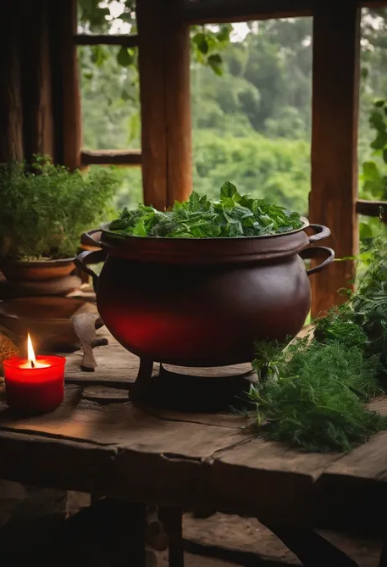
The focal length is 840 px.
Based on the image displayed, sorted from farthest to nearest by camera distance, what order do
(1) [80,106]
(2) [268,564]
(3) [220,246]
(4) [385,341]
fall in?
(1) [80,106], (2) [268,564], (4) [385,341], (3) [220,246]

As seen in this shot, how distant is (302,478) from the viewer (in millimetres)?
1883

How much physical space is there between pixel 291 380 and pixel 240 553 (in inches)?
60.1

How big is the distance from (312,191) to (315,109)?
1.11ft

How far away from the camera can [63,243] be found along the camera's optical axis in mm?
3376

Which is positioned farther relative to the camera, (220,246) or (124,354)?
(124,354)

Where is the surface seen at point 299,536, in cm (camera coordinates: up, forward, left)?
(-71, 235, -30)

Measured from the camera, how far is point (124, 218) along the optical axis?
2437 mm

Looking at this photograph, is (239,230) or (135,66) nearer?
(239,230)

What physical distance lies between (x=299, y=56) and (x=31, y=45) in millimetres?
3885

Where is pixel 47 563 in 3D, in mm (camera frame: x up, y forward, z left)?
(-889, 2670, 463)

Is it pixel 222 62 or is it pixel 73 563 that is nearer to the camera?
pixel 73 563

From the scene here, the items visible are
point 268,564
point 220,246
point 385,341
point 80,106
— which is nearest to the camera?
point 220,246

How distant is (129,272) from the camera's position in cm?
228

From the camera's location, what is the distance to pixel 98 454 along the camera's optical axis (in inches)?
82.7

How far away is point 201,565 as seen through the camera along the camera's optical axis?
3515mm

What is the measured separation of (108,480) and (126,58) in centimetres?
241

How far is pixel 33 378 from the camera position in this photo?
7.57 feet

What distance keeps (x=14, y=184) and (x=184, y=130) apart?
84 centimetres

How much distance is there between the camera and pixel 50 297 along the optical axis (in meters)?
3.23

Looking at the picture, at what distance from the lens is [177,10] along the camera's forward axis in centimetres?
366

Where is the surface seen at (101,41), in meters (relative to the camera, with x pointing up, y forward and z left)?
(1.13, 3.94, 0.43)

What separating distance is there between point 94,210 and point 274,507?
71.3 inches
